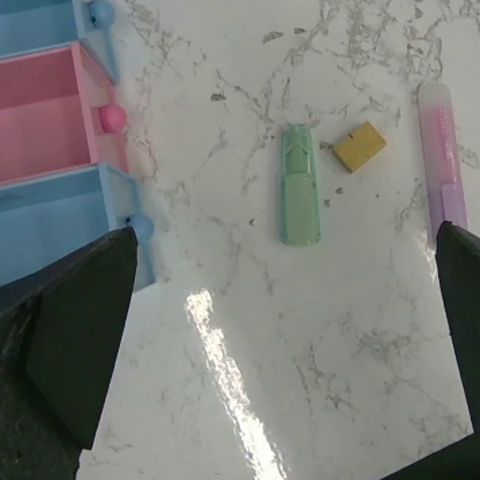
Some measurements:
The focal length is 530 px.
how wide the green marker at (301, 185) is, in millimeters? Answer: About 25 mm, judging by the image.
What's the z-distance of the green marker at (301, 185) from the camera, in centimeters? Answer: The green marker at (301, 185) sits about 36.1 cm away.
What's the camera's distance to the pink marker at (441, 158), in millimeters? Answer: Roughly 380 mm from the viewpoint.
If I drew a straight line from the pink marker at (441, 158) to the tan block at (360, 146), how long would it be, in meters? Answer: 0.061 m
